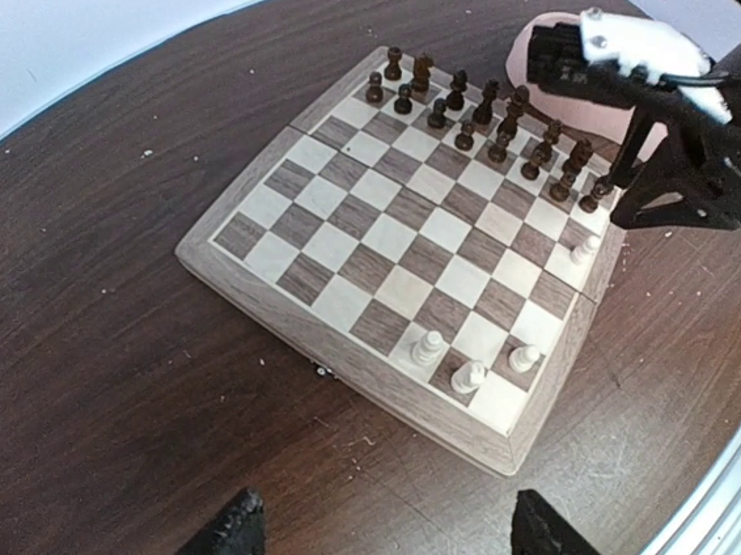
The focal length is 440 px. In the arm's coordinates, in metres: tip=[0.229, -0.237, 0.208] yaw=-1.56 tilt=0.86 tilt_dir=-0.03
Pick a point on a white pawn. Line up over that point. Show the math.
White pawn: pixel (470, 376)
Going straight down, the gripper lands at: (373, 489)
Gap right in the image ≈ 0.054 m
Gap up in the image ≈ 0.065 m
Image right, in the arm's axes = (cos(yaw), sin(yaw)) = (cos(-1.56), sin(-1.56)) = (0.011, -1.000)
Image up, in the arm's axes = (-sin(yaw), cos(yaw)) = (1.000, 0.011)
Move = gap right × image right + gap up × image up = 0.054 × (0.011, -1.000) + 0.065 × (1.000, 0.011) = (0.066, -0.053) m
Goal = tip + move = (0.229, -0.237) + (0.066, -0.053) = (0.295, -0.290) m
Distance to move = √(0.066² + (-0.053)²) = 0.085 m
Lined up before moving (within 0.02 m)? 0.085 ≥ 0.02, so no
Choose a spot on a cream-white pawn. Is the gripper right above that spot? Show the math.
Cream-white pawn: pixel (589, 246)
Going straight down, the gripper lands at: (373, 489)
Gap right in the image ≈ 0.162 m
Gap up in the image ≈ 0.169 m
Image right, in the arm's axes = (cos(yaw), sin(yaw)) = (cos(-1.56), sin(-1.56)) = (0.011, -1.000)
Image up, in the arm's axes = (-sin(yaw), cos(yaw)) = (1.000, 0.011)
Move = gap right × image right + gap up × image up = 0.162 × (0.011, -1.000) + 0.169 × (1.000, 0.011) = (0.171, -0.160) m
Goal = tip + move = (0.229, -0.237) + (0.171, -0.160) = (0.400, -0.397) m
Distance to move = √(0.171² + (-0.160)²) = 0.234 m
Lined up (within 0.02 m)? 0.234 ≥ 0.02, so no
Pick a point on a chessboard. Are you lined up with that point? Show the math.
Chessboard: pixel (365, 236)
Going straight down, the gripper lands at: (373, 489)
Gap right in the image ≈ -0.009 m
Gap up in the image ≈ 0.173 m
Image right, in the arm's axes = (cos(yaw), sin(yaw)) = (cos(-1.56), sin(-1.56)) = (0.011, -1.000)
Image up, in the arm's axes = (-sin(yaw), cos(yaw)) = (1.000, 0.011)
Move = gap right × image right + gap up × image up = -0.009 × (0.011, -1.000) + 0.173 × (1.000, 0.011) = (0.173, 0.011) m
Goal = tip + move = (0.229, -0.237) + (0.173, 0.011) = (0.402, -0.226) m
Distance to move = √(0.173² + 0.011²) = 0.173 m
Lined up (within 0.02 m)? 0.173 ≥ 0.02, so no
